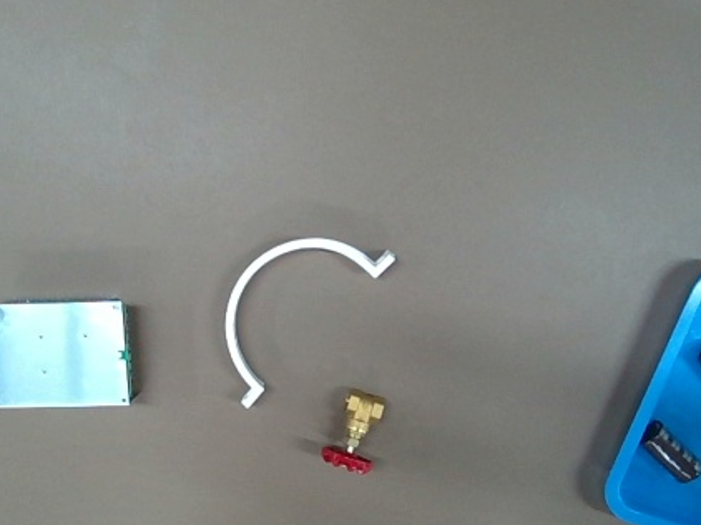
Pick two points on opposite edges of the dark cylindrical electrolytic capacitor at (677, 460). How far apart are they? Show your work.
Real size ≈ 6.7 cm
Opposite edges: (646, 430), (696, 477)
Apparent size = √((696 − 646)² + (477 − 430)²) = 69 px
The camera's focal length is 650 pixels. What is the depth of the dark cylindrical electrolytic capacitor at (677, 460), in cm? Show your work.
Distance from the camera = focal length × real size / apparent size = 650 × 6.7 / 69 = 63.1 cm
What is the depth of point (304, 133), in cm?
58.9
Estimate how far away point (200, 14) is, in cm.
57.1
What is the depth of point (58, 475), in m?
0.656
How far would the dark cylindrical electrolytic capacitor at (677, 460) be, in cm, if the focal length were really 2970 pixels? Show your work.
Distance from the camera = focal length × real size / apparent size = 2970 × 6.7 / 69 = 288.4 cm
